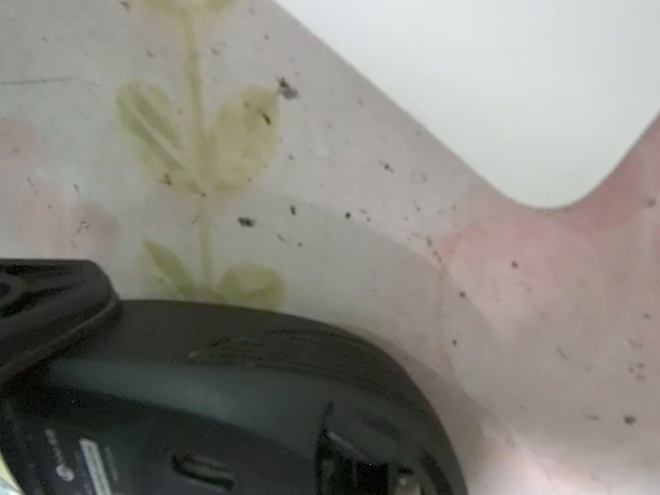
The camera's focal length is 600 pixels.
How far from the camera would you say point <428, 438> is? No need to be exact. It's roughly 4in from the lens.
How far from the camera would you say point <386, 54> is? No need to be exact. It's roughly 3in from the lens.
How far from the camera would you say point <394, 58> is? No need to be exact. It's roughly 3in from the lens.
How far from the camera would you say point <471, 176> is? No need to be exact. It's roughly 4in from the lens.
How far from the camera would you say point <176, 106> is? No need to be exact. It's roughly 5in from the lens.
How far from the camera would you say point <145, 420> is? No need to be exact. It's roughly 4in from the lens.
